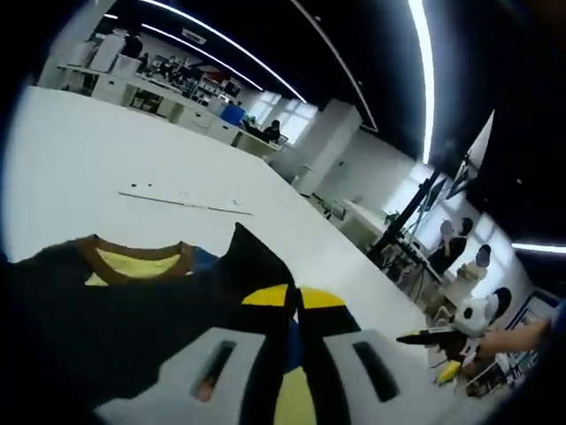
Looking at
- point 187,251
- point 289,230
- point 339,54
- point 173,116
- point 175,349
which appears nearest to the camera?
point 175,349

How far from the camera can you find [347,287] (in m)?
0.369

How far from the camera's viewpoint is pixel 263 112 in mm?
5767

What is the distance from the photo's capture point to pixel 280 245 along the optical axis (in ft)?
1.210

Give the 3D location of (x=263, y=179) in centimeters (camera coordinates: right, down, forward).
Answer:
(-10.7, -11.5, 72.1)

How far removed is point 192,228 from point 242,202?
0.192m

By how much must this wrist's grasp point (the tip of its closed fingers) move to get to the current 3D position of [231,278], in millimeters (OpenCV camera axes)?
(-66, 29, 71)

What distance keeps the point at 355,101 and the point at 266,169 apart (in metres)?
4.019

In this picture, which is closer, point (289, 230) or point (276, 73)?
point (289, 230)

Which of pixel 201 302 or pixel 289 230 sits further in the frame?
pixel 289 230

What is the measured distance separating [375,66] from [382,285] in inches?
128.47

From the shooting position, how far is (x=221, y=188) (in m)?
0.428

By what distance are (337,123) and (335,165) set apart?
1312 millimetres

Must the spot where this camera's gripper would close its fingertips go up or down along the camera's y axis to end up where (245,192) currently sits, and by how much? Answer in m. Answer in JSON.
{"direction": "up", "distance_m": 0.094}

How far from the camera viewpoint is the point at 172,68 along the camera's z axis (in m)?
3.463

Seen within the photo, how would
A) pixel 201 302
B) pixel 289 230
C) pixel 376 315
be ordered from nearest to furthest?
pixel 201 302 < pixel 376 315 < pixel 289 230

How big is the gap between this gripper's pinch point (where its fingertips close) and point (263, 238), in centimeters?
23.4

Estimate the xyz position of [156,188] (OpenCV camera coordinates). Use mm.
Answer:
(-237, -36, 263)

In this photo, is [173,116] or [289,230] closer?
[289,230]

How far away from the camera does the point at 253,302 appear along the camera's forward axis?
9.1 cm

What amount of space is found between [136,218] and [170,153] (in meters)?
0.293

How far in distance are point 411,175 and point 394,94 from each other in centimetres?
215.2

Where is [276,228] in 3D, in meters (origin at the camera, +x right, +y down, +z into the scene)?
(-0.034, 0.045, 0.421)

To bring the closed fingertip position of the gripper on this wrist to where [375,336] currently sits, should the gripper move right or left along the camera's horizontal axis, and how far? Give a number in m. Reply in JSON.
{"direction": "right", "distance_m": 0.037}

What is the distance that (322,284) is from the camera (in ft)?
1.072

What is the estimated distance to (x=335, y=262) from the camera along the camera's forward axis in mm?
448

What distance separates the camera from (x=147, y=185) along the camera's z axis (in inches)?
9.86
